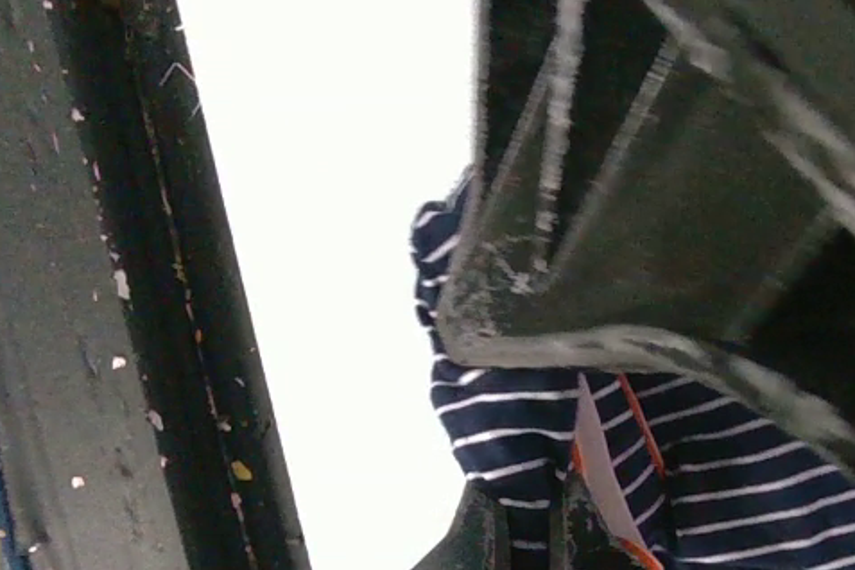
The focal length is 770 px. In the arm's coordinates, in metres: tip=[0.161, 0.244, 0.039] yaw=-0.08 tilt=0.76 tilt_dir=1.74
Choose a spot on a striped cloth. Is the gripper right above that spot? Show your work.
Striped cloth: pixel (777, 542)
Spot straight below the gripper: (568, 453)
Error right in the image ≈ 0.047 m
Error up in the image ≈ -0.014 m
Image right, in the arm's axes = (cos(yaw), sin(yaw)) = (cos(-0.08), sin(-0.08)) = (0.997, -0.080)
Image up, in the arm's axes = (-sin(yaw), cos(yaw)) = (0.080, 0.997)
Move = error right · image right + error up · image up = 0.047 · (0.997, -0.080) + (-0.014) · (0.080, 0.997) = (0.046, -0.018) m
Target = tip + move = (0.161, 0.244) + (0.046, -0.018) = (0.207, 0.226) m
Distance to move = √(0.046² + (-0.018)²) = 0.049 m
Lined up (within 0.02 m)? 0.049 ≥ 0.02, so no
